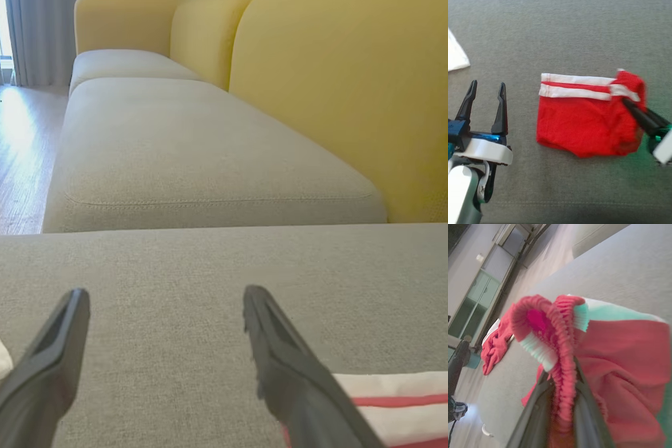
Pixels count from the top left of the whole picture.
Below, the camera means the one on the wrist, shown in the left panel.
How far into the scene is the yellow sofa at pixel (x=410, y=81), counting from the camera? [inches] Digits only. 28.6
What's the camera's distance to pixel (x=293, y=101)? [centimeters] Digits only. 110.8
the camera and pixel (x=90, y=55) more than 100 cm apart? yes
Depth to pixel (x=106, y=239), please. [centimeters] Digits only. 38.5
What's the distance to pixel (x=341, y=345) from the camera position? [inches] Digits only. 10.6
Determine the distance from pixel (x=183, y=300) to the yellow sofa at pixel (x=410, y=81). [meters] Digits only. 0.624
